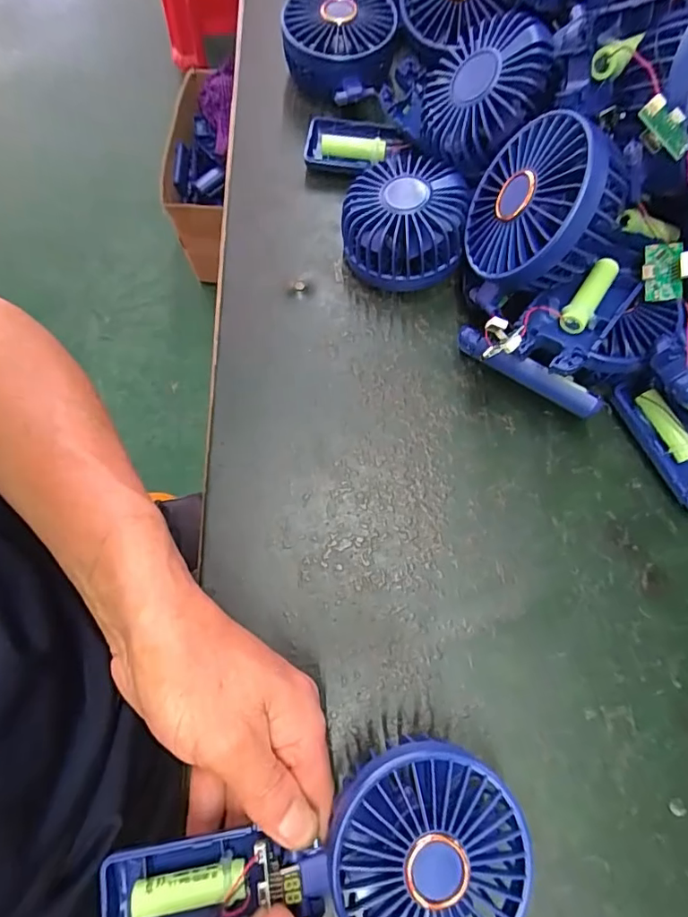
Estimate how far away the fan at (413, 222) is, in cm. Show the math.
Edges: (406, 151), (406, 293)
Actual size ≈ 9.7 cm
Size in the image = 293 − 151 = 142 px
Focal length ≈ 510 px
Distance = focal length × actual size ÷ size in the image = 510 × 9.7 ÷ 142 = 34.8 cm
